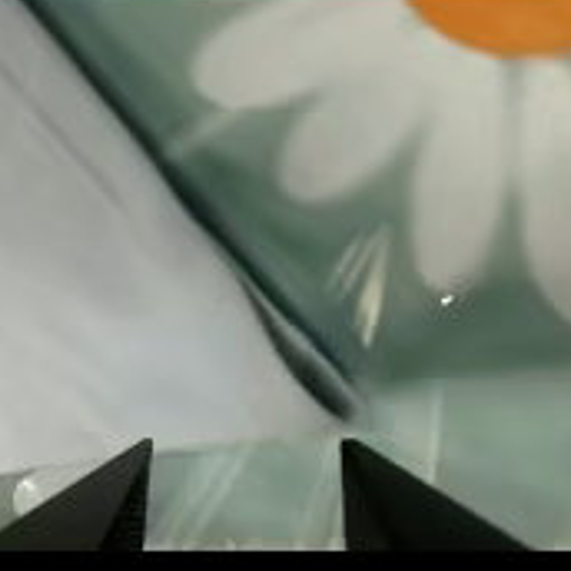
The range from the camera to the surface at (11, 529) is 13 cm.
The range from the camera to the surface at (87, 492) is 15 cm.
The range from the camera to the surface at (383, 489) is 16 cm.
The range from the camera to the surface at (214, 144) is 16 cm.
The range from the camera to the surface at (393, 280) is 17 cm.
